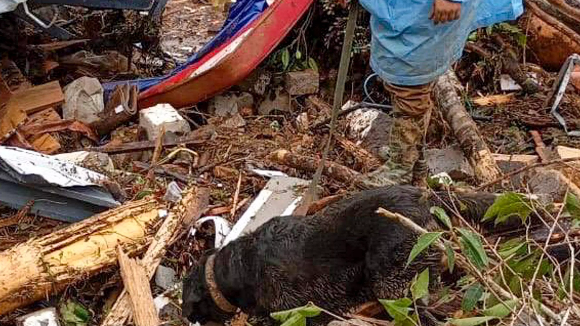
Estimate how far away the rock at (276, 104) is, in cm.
644.5
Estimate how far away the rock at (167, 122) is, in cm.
577.7
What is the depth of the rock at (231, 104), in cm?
639.5
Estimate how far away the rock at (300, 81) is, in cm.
640.2
